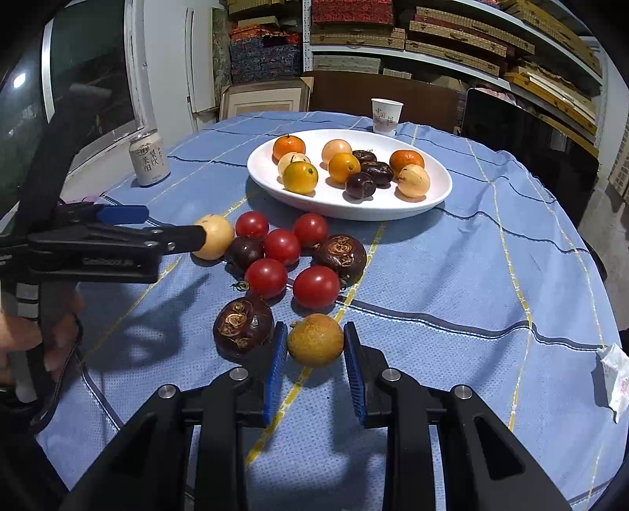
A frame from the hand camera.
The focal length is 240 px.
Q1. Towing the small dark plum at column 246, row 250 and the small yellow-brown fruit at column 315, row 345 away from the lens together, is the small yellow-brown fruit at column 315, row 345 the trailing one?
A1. yes

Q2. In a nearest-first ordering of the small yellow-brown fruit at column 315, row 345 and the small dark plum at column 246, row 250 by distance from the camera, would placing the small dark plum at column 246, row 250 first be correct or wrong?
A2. wrong

